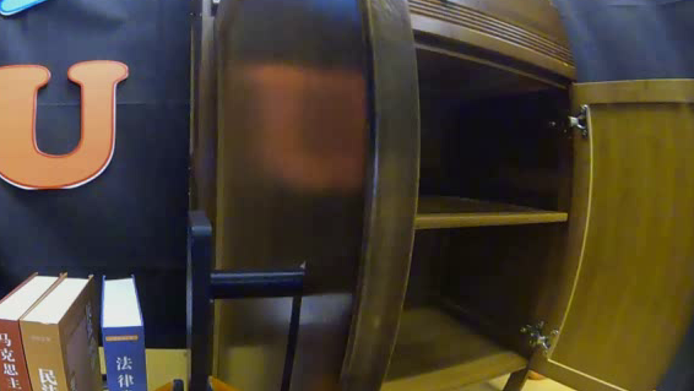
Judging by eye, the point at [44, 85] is 55.9 cm from the camera.
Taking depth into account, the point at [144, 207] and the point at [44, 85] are 35.1 cm apart.
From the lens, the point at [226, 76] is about 28.8 cm away.
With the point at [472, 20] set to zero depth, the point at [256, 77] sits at -20.3 cm.
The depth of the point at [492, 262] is 69.6 cm.
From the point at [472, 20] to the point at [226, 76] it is 31.4 cm.
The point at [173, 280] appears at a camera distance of 71.4 cm.
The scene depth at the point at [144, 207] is 67.6 cm.
